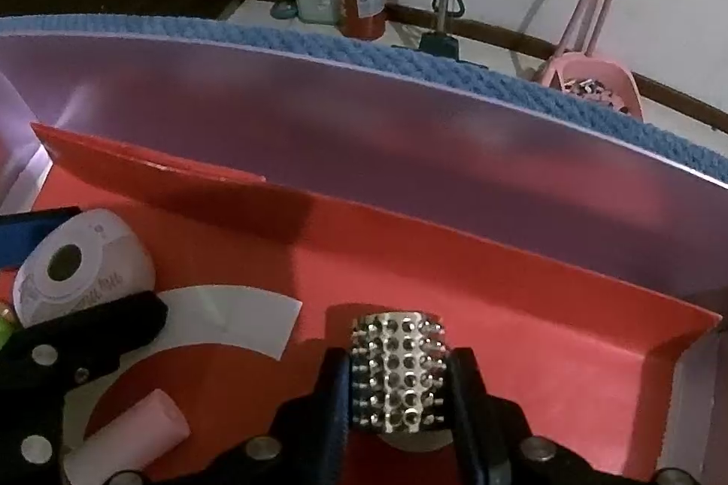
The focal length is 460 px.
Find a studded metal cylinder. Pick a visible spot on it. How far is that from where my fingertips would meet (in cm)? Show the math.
Where the fingertips would meet: pixel (400, 372), depth ~ 12.9 cm
Studded metal cylinder: pixel (397, 353), depth ~ 11.3 cm
Forward = object depth - fingertip depth = 11.3 - 12.9 = -1.6 cm
Right of the fingertips ~ -0.1 cm
Down from the fingertips ~ -1.0 cm
Straight-line distance = sqrt(forward**2 + right**2 + down**2) = sqrt((-1.6)**2 + (-0.1)**2 + (-1.0)**2) = 1.9 cm
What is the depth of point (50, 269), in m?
0.117
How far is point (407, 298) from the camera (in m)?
0.137
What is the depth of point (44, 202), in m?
0.157
